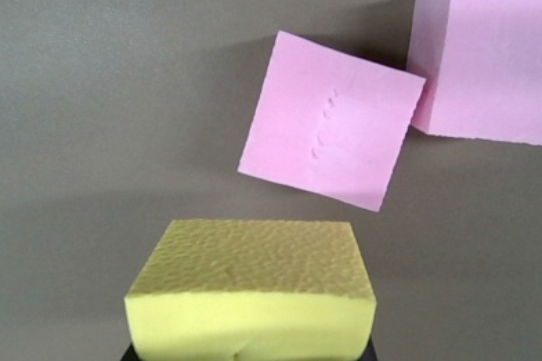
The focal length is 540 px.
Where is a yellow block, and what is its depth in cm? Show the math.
Position in the image: (250, 311)
Endpoints: (140, 355), (358, 355)
Size in the image = 358 - 140 = 218 px
Physical size ≈ 5.5 cm
Depth = focal length · physical size / size in the image = 540 · 5.5 / 218 = 13.6 cm
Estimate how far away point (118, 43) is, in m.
0.271
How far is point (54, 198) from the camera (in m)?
0.289
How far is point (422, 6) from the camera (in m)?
0.255
